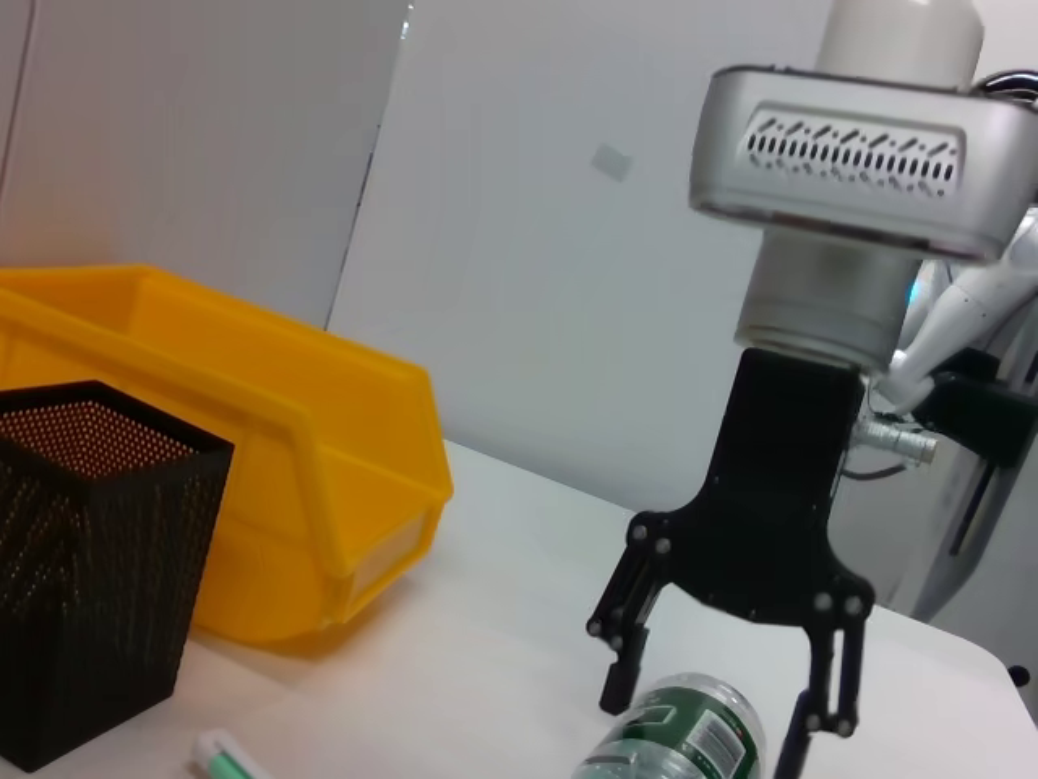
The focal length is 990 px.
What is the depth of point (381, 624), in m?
0.514
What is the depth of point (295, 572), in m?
0.432
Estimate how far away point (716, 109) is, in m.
0.296
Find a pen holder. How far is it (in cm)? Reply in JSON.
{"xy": [109, 482], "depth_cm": 32.0}
